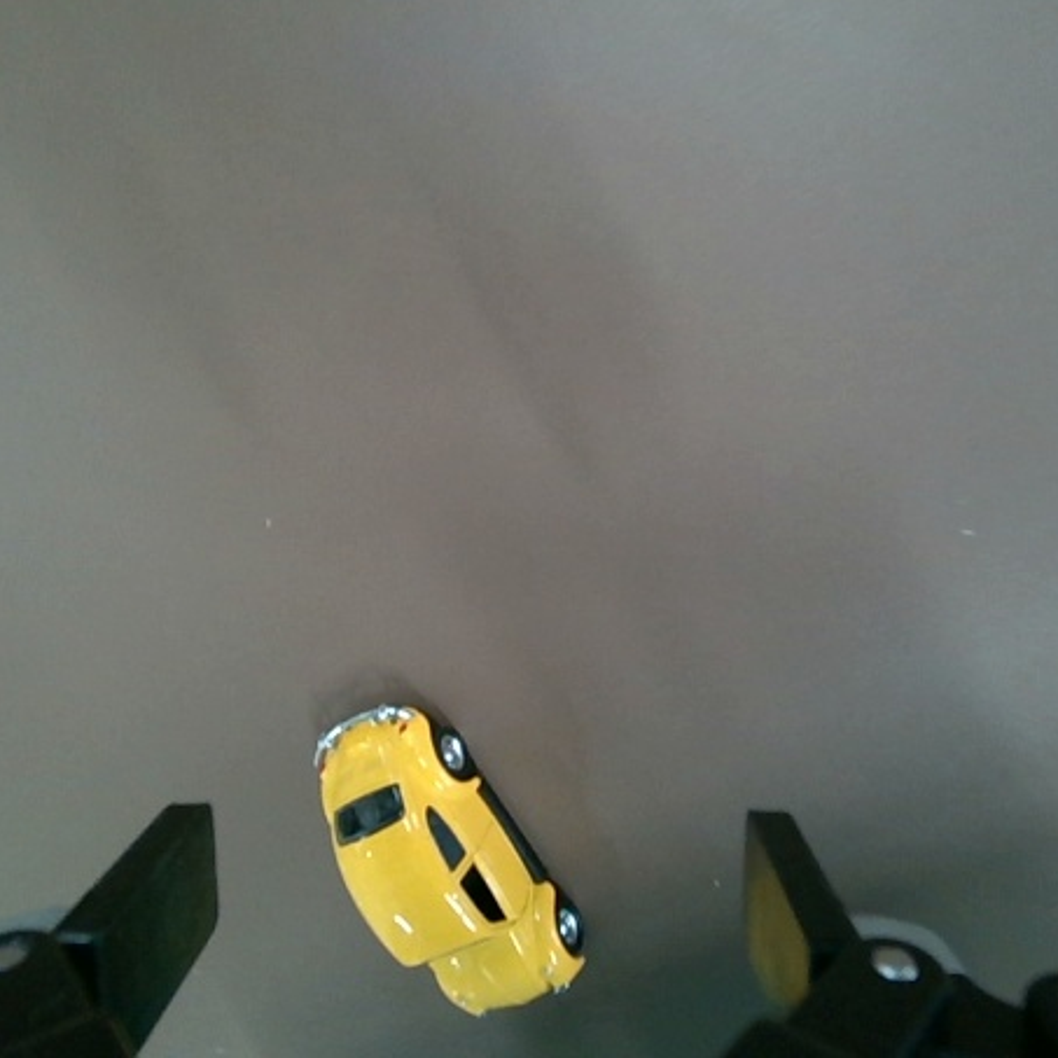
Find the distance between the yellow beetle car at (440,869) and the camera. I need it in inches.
Looks like 10.2 in.
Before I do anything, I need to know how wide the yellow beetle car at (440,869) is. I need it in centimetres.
It's about 5.1 cm across.
